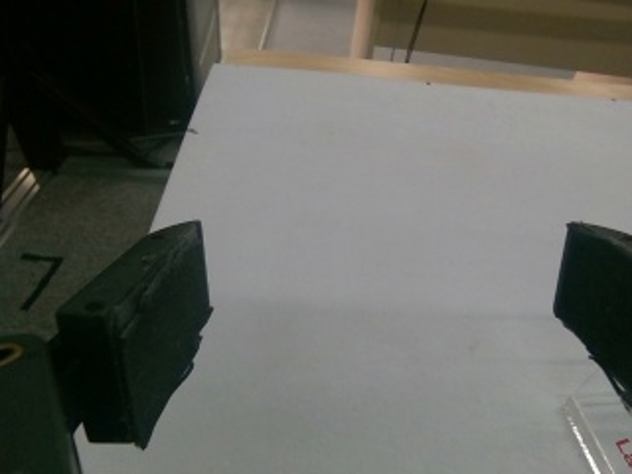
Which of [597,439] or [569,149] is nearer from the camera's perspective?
[597,439]

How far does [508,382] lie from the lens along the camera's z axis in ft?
0.595

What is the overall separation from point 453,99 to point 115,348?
0.385m

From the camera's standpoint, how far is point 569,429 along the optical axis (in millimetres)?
168

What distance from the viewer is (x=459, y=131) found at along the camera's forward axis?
0.343m

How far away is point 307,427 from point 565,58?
1.752 metres

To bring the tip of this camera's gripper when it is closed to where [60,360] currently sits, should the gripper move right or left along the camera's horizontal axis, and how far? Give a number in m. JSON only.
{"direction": "left", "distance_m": 0.054}

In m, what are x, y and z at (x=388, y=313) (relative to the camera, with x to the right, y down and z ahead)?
(0.034, 0.036, 0.203)

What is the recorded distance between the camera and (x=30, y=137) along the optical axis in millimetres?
1297

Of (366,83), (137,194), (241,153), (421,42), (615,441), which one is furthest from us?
(421,42)

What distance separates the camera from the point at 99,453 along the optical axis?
0.486ft

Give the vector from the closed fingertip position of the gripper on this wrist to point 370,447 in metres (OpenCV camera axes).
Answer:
(0.005, 0.076, 0.047)

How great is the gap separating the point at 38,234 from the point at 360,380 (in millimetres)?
1272

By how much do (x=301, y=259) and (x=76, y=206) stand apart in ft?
4.168

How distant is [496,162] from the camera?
1.026 ft

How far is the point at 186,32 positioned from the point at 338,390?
134.8cm

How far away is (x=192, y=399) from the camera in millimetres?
166

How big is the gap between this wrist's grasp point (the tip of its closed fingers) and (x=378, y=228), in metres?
0.137

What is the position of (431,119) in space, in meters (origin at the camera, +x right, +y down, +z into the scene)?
(0.097, -0.098, 0.354)

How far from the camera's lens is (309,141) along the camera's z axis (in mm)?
309

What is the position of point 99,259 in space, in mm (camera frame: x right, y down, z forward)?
(-563, 59, 1144)

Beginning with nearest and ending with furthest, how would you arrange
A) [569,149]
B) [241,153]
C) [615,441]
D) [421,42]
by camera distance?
[615,441] → [241,153] → [569,149] → [421,42]

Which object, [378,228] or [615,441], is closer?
[615,441]

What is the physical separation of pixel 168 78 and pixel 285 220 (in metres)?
1.271

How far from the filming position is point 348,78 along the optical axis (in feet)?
1.300

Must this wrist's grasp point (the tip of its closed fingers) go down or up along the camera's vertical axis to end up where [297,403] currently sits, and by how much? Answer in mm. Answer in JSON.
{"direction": "down", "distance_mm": 63}

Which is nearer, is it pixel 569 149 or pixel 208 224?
pixel 208 224
